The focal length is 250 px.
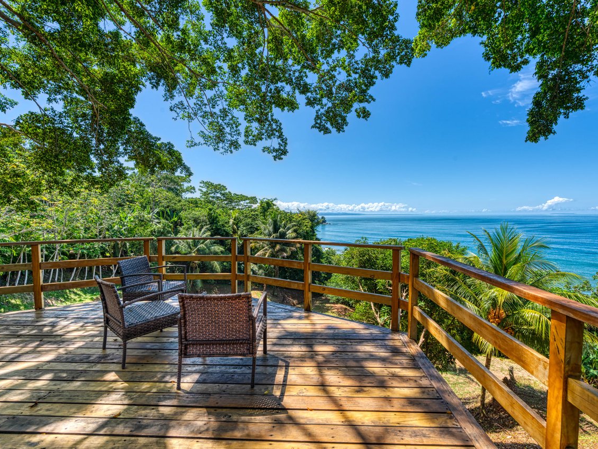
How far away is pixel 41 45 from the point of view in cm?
458

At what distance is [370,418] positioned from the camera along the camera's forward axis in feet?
5.38

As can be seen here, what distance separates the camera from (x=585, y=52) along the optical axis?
3.54m

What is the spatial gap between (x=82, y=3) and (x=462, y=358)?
6.53 metres

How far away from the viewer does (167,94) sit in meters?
6.07

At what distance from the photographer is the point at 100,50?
4.76 meters

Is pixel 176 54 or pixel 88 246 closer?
pixel 176 54

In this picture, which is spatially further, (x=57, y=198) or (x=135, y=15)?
(x=57, y=198)

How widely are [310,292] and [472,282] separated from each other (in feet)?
19.1

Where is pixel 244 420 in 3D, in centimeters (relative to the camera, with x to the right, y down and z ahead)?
(-35, 128, 167)

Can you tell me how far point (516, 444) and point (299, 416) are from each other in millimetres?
7923

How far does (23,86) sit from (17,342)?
4.72 metres

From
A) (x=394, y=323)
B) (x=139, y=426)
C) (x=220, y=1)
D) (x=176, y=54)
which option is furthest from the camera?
(x=176, y=54)

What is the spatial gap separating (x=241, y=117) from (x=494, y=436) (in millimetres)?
10364

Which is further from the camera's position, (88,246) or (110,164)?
(88,246)

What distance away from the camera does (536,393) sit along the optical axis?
8391mm

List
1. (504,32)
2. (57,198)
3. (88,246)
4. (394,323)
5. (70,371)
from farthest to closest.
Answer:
1. (88,246)
2. (57,198)
3. (504,32)
4. (394,323)
5. (70,371)

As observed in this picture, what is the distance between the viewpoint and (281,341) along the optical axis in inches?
110

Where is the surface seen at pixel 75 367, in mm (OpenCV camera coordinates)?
(-2002, 1290, 2405)

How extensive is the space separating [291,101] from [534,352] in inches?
240

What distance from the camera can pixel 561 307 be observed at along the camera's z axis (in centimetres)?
96

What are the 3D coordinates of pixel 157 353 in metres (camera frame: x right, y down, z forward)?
(-1.41, 1.29, 2.63)

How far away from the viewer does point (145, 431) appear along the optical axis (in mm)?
1605
